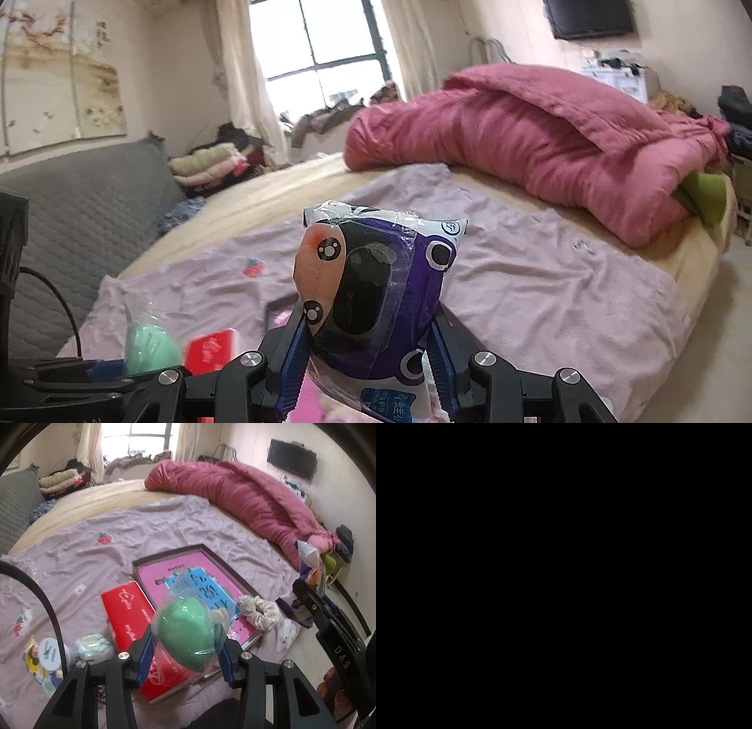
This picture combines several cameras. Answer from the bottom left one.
camera proximity the bagged green sponge at (185, 636) vs the framed tray at (230, 573): The bagged green sponge.
3D distance between the bagged green sponge at (185, 636) and pixel (137, 553): 37.5 cm.
pixel (189, 602) distance from viewpoint: 10.4 cm.
viewer distance to pixel (141, 513): 63.2 cm.
